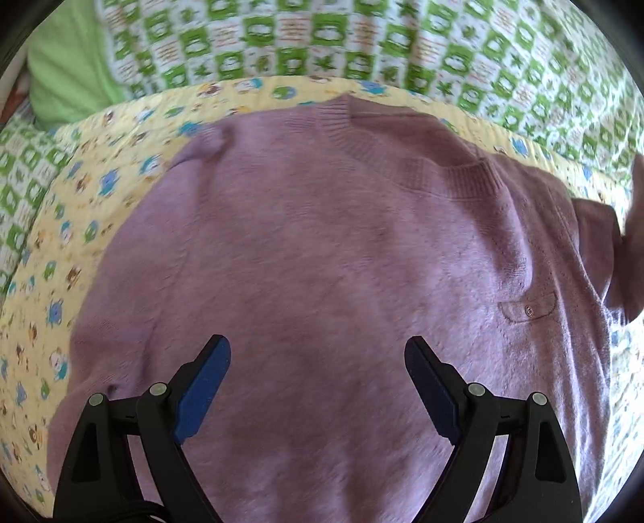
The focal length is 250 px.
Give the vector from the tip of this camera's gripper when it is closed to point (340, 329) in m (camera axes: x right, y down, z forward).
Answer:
(0.015, 0.001, 0.017)

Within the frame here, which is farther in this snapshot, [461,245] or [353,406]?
[461,245]

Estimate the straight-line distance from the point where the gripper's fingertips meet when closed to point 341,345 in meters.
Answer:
0.022

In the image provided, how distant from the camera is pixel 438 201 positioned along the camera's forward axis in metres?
0.178

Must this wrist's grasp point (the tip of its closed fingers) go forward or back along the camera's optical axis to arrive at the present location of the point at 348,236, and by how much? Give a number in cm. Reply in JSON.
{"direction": "forward", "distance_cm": 3.6}

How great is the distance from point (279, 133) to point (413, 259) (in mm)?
145

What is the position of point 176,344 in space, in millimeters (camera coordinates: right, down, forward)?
(-90, 47, 137)

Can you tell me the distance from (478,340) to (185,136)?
0.327 m

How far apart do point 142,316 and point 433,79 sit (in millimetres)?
387

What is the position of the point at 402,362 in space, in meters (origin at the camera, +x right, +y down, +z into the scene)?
(0.053, 0.057, 0.141)

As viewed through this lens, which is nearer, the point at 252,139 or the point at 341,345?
the point at 341,345

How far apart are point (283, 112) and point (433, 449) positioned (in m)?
0.288

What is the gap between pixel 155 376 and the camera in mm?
127

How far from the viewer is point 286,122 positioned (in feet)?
0.607

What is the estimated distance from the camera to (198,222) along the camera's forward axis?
0.543ft

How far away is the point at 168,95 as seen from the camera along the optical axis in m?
0.230

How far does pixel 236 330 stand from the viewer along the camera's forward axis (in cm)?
14.4

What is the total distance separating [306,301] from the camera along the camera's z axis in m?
0.152

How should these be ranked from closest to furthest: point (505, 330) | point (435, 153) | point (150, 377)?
point (150, 377)
point (505, 330)
point (435, 153)

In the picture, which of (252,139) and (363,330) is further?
(252,139)

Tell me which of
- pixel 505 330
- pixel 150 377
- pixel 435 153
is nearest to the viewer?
pixel 150 377

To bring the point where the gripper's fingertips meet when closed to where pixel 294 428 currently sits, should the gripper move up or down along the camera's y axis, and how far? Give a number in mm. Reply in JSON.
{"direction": "down", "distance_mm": 58}

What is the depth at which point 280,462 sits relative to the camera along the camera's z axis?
0.378 ft

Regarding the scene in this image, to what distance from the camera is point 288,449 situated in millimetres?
119

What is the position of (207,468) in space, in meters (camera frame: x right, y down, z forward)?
(-0.068, 0.122, 0.106)

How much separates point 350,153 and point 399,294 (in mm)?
119

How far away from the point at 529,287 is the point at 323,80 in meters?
0.306
